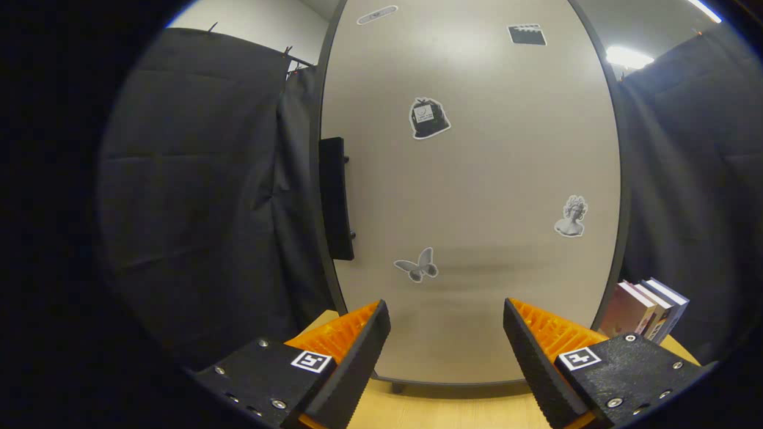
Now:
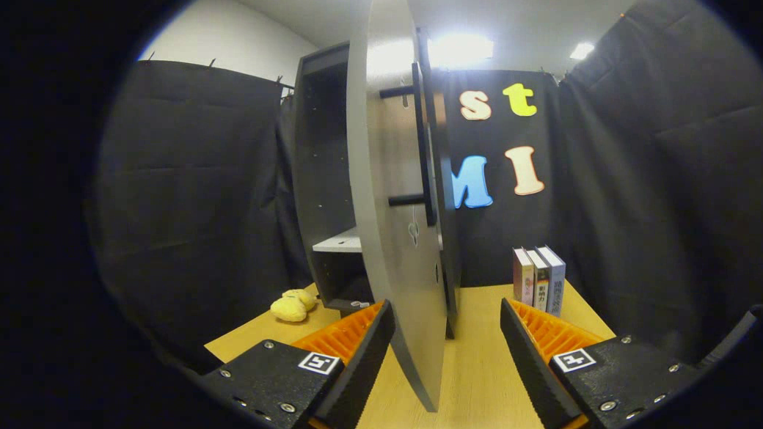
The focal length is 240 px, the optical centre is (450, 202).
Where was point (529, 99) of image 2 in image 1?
hidden
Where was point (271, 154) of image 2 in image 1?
[270, 139]
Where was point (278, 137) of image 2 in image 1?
[279, 121]
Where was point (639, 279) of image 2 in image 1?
hidden
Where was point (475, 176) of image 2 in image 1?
hidden
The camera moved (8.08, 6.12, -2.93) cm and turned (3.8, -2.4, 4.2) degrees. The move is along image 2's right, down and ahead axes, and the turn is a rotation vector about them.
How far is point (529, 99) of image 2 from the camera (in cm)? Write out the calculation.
In image 1: hidden, so can't triangulate
Depth by eye ≈ 127.1 cm
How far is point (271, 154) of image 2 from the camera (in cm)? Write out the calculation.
In image 1: (270, 139)
Lens distortion: too large to triangulate
Depth by eye ≈ 101.2 cm
